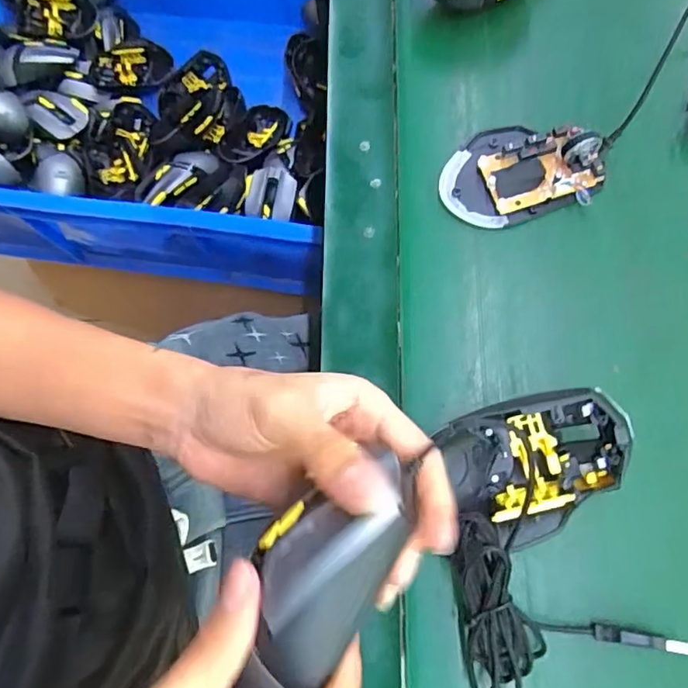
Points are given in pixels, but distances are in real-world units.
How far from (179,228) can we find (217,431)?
0.395 m

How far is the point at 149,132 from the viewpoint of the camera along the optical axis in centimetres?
77.4

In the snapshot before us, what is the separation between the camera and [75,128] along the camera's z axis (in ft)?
2.506

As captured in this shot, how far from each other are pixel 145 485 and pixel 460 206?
27.7 centimetres

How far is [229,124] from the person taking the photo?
741 mm

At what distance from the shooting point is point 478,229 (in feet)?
1.216

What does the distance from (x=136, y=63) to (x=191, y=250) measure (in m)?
0.321

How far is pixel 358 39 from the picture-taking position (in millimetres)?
413

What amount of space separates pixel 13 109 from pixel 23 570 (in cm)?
62.9

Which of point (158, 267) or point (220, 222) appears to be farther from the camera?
point (158, 267)

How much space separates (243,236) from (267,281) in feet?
0.518

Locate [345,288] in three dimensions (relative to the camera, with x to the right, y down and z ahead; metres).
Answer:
(0.002, -0.037, 0.369)

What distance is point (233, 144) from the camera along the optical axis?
28.34 inches

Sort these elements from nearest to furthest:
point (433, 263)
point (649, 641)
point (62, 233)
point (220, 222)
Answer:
point (649, 641) < point (433, 263) < point (220, 222) < point (62, 233)

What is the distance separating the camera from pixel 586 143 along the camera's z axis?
1.142 feet

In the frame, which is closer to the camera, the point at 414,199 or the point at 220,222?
the point at 414,199

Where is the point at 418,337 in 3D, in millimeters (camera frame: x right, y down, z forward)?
(49, -5, 360)

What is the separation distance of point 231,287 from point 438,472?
1.940 feet

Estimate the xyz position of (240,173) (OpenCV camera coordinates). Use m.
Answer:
(-0.121, -0.202, 0.657)

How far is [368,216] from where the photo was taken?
38.3cm

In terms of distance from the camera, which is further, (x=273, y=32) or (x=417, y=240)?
(x=273, y=32)

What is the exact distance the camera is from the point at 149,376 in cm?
28.4

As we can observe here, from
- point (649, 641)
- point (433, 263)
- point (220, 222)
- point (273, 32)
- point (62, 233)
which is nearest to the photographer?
point (649, 641)
